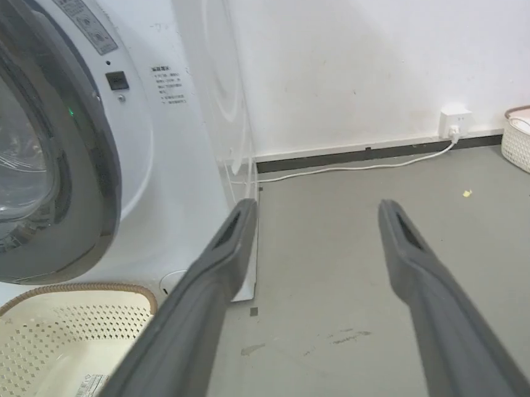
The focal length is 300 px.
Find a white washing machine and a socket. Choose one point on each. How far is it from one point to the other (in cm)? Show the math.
White washing machine: pixel (104, 84), depth ≈ 37.6 cm
Socket: pixel (455, 115), depth ≈ 102.4 cm
Difference in the image plane ≈ 76.9 cm
Depth difference = 102.4 - 37.6 = 64.8 cm
Straight-line distance = √(difference in the image plane² + depth difference²) = √(76.9² + 64.8²) = 100.6 cm
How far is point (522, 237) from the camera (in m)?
0.754
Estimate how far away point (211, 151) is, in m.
0.425
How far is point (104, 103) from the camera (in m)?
0.389
